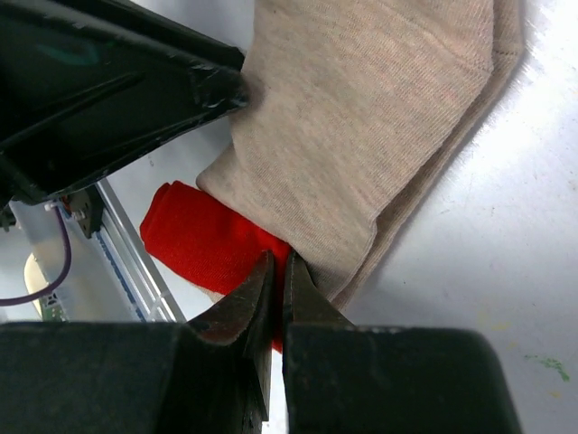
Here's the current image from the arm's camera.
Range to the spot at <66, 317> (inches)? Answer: Depth: 26.8in.
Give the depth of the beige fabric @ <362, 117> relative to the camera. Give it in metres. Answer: About 0.103m from the camera.
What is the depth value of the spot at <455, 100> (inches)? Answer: Estimated at 3.3in.
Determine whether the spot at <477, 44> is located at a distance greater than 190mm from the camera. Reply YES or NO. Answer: NO
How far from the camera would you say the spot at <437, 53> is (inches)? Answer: Roughly 3.3in from the viewpoint.
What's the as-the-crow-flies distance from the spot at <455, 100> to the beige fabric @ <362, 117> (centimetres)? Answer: roughly 2.7cm
